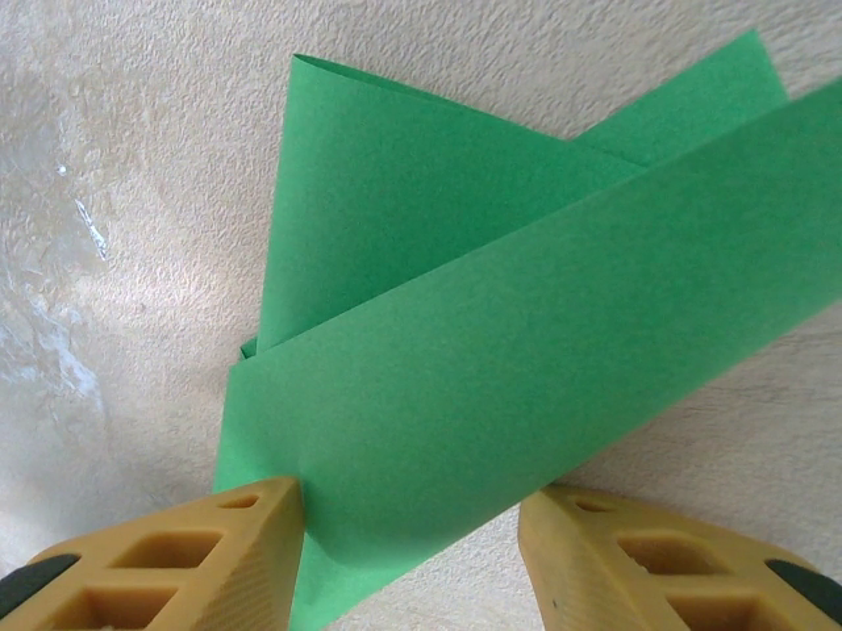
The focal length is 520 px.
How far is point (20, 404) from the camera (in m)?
0.143
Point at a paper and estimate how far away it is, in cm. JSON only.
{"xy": [492, 292], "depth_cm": 6.8}
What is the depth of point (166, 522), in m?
0.073
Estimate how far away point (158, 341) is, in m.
0.109
